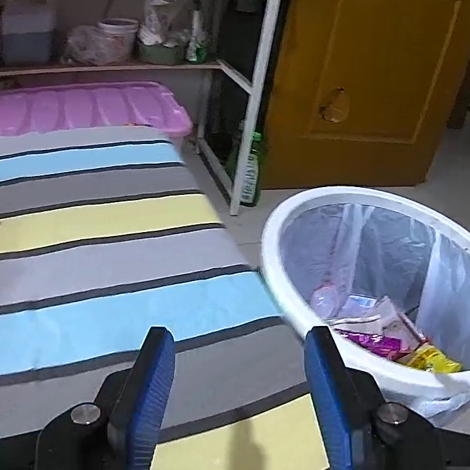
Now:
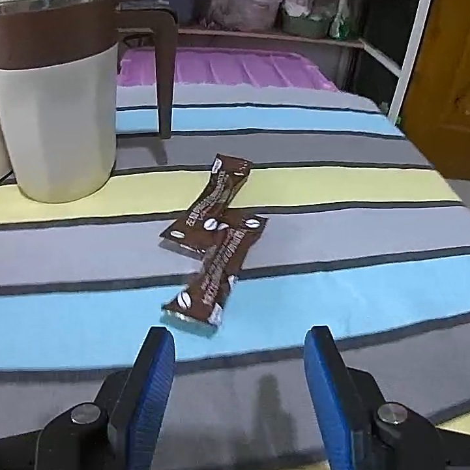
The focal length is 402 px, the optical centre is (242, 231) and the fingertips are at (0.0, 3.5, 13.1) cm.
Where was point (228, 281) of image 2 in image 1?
out of view
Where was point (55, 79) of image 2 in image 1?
out of view
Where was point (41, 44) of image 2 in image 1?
out of view
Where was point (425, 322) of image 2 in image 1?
[121, 353]
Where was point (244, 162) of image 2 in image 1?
out of view
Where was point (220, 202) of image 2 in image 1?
out of view
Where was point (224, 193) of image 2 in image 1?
out of view
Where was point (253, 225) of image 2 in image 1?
out of view
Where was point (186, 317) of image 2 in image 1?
out of view
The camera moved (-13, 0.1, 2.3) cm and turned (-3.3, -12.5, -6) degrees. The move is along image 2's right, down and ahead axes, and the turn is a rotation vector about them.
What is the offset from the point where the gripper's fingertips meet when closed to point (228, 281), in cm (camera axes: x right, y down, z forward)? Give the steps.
Same point in image 1: out of view, so can't triangulate
Estimated depth ≈ 20.4 cm
Right of the camera = (x − centre x) × depth / focal length = (228 − 242) × 20.4 / 402 = -0.7 cm
Down from the camera = (y − centre y) × depth / focal length = (281 − 231) × 20.4 / 402 = 2.5 cm
Offset = (right, down, depth) − fingertips = (-0.7, 2.5, 20.4) − (0.0, 3.5, 13.1) = (-0.7, -1.0, 7.3) cm
If I closed now, would that point be between the fingertips? no
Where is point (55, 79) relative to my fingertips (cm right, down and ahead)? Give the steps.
Same point in image 1: out of view, so can't triangulate
Estimated depth ≈ 18.5 cm
Right of the camera ≈ -9.9 cm
Down from the camera ≈ -8.1 cm
Offset = (right, down, depth) − fingertips = (-9.9, -8.1, 18.5) − (0.0, 3.5, 13.1) = (-9.9, -11.6, 5.4) cm
If I closed now, would that point be between the fingertips? no
